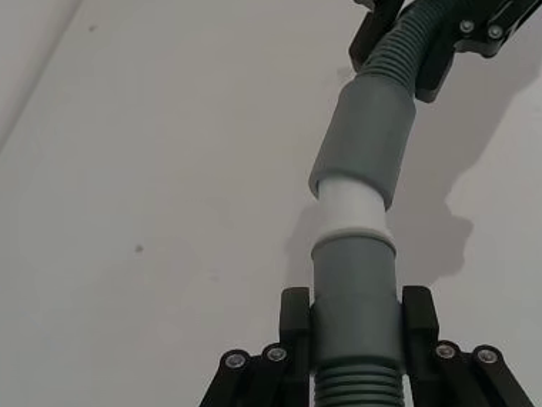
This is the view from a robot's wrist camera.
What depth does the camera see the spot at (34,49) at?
About 54.7 centimetres
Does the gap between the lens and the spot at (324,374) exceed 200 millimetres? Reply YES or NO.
NO
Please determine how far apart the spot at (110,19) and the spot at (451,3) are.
About 42.8 centimetres
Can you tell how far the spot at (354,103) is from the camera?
About 17.9 centimetres
